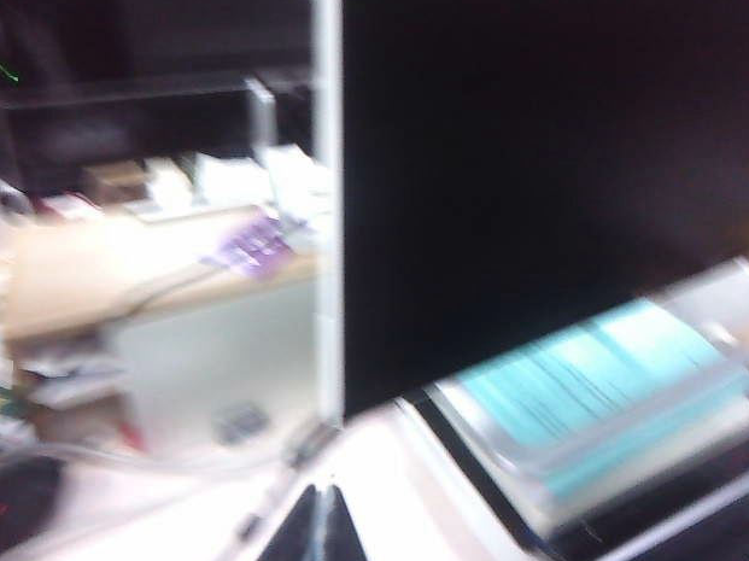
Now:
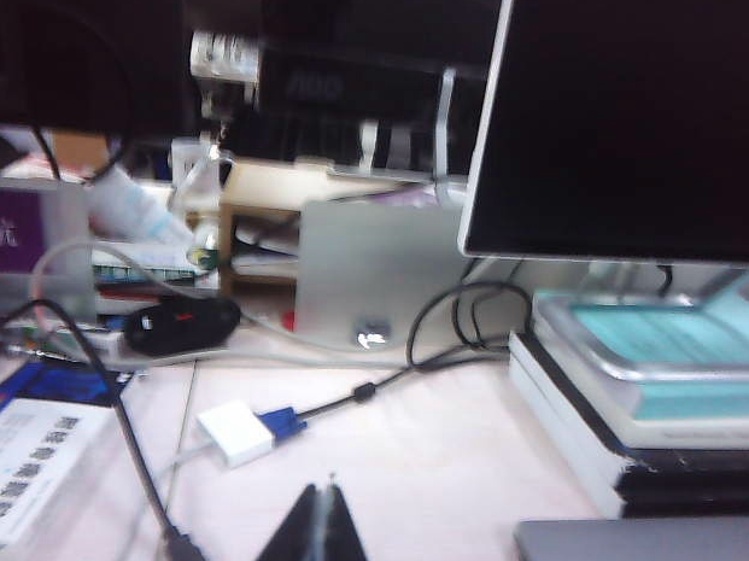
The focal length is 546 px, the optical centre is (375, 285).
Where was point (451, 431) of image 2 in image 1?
hidden
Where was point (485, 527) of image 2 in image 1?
out of view
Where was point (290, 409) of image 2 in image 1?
out of view
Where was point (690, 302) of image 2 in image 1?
hidden
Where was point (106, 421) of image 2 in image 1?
out of view
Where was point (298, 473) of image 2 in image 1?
out of view
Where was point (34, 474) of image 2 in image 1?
out of view
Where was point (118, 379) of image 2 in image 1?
out of view
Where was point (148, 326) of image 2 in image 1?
out of view
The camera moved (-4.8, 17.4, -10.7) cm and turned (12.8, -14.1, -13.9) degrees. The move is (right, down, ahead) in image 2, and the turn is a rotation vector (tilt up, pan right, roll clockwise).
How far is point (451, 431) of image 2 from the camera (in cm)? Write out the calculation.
In image 1: hidden, so can't triangulate
Depth by eye ≈ 48.7 cm
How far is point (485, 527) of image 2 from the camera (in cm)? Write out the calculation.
In image 1: out of view, so can't triangulate
Depth by eye ≈ 39.3 cm
